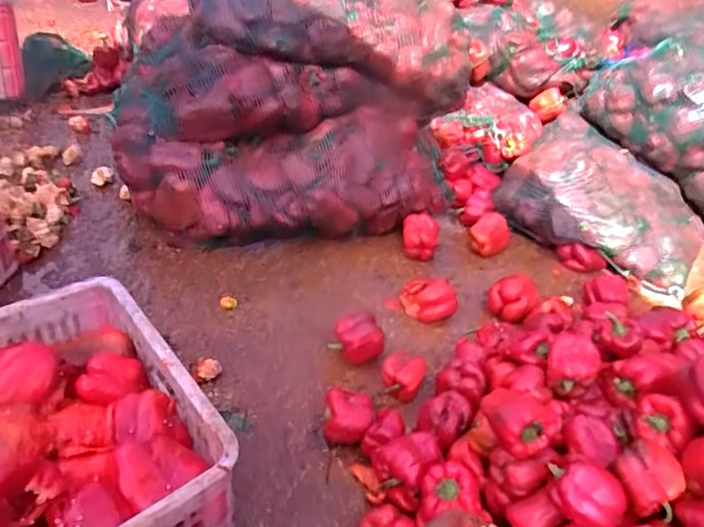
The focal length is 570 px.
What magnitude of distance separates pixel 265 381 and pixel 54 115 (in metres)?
1.306

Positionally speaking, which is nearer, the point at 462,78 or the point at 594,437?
the point at 594,437

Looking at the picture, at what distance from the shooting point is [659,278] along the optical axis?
1.400 metres

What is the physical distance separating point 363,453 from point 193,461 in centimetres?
37.3

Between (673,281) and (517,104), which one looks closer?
(673,281)

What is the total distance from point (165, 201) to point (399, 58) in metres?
0.685

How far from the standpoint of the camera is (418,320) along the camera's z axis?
1.225 meters

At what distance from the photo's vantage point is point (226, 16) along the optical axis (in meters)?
1.340

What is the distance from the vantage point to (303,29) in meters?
1.354

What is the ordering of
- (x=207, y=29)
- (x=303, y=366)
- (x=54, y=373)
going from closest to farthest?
(x=54, y=373), (x=303, y=366), (x=207, y=29)

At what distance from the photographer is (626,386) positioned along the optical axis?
0.899 m

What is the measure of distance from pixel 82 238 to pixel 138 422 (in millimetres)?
811

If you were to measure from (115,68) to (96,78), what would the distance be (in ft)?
0.374

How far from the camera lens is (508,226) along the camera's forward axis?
1.543 meters

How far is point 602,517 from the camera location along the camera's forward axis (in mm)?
722

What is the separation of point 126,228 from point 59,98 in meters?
0.913

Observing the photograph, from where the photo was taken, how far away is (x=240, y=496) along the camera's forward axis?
86.3 cm

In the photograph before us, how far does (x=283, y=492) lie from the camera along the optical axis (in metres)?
0.876

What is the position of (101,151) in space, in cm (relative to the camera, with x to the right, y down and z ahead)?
(-73.7, -32.9, 166.5)

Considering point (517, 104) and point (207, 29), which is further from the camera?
point (517, 104)

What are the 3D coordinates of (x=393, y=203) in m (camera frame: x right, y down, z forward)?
(0.104, -0.149, 1.441)

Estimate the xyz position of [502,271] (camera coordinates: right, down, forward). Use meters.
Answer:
(0.371, 0.020, 1.438)

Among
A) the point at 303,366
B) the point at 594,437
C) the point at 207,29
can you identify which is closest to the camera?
the point at 594,437
